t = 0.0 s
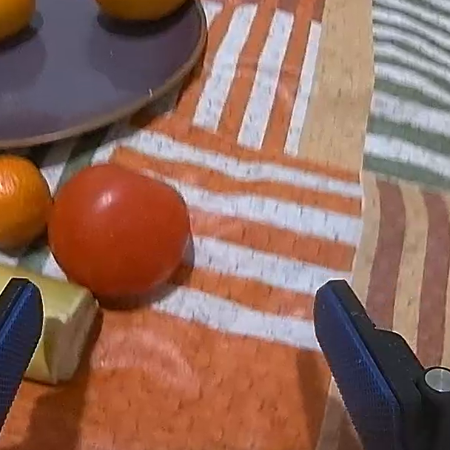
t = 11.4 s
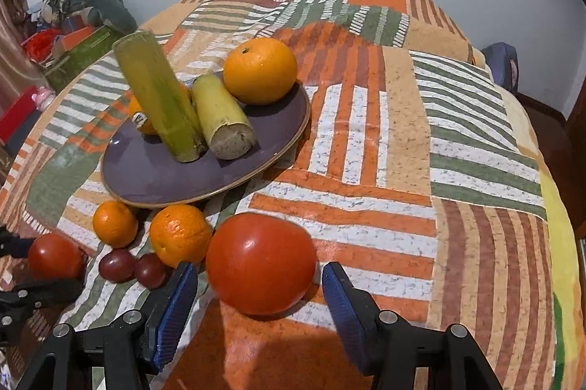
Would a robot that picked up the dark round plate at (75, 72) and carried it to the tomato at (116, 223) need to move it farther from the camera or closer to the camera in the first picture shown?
Closer
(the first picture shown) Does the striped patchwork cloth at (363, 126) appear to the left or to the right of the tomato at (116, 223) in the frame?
Right
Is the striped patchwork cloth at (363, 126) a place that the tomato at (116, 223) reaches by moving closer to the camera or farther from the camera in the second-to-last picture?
Farther
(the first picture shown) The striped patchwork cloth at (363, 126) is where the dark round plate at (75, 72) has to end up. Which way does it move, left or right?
Right
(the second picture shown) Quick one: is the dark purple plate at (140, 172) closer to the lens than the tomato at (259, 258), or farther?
Farther
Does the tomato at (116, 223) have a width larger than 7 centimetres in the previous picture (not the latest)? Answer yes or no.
No
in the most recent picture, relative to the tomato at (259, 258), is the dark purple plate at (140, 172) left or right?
Left
